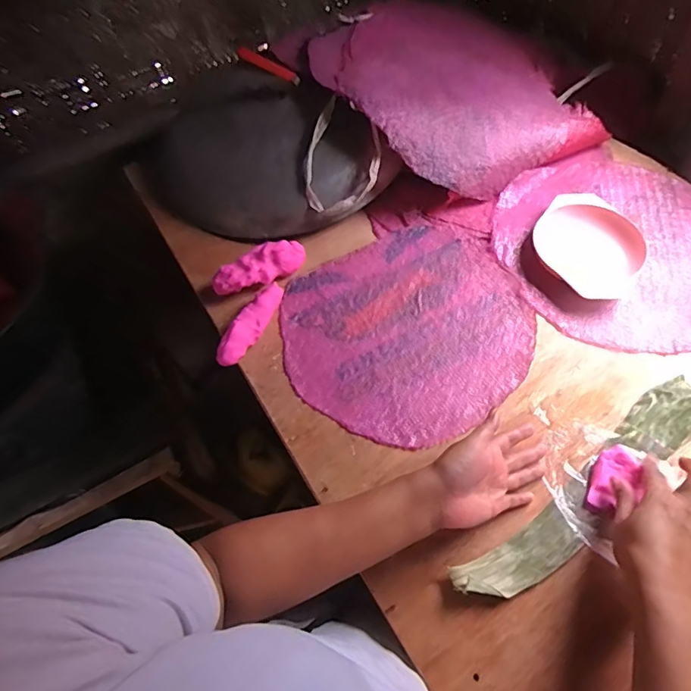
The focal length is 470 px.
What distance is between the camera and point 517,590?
469mm

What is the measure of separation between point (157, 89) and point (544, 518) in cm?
120.2

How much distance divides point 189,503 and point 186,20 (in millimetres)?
1042

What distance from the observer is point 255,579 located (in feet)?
1.284

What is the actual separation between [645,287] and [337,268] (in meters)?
0.427

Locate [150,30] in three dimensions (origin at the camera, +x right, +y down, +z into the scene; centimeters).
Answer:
(-41.8, -67.4, 101.5)

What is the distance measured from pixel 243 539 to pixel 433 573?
0.675 ft

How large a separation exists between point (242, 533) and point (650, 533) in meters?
0.361

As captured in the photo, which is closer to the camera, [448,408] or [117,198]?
[448,408]

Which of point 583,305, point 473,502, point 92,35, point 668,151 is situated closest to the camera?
point 473,502

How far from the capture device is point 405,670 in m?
0.443

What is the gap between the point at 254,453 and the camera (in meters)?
1.453

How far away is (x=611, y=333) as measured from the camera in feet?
2.021

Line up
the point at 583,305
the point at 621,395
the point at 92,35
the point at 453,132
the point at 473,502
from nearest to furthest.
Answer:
the point at 473,502
the point at 621,395
the point at 583,305
the point at 453,132
the point at 92,35

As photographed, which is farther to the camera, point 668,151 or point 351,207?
point 668,151

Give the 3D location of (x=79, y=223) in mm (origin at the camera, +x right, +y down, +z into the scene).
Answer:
(-602, -276, 1074)

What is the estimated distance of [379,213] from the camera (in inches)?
29.73

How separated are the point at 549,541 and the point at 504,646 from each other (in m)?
0.111

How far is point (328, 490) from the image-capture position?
0.540 m

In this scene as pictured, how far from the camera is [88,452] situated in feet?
2.945

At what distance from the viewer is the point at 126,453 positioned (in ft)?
3.110

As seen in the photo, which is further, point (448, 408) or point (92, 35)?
point (92, 35)

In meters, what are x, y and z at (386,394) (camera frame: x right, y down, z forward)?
(0.050, 0.061, 0.590)
